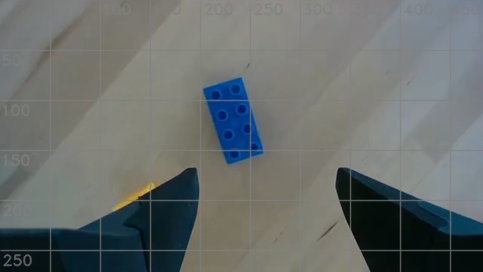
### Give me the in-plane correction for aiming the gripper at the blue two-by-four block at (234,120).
1.8 cm to the left / 0.2 cm up

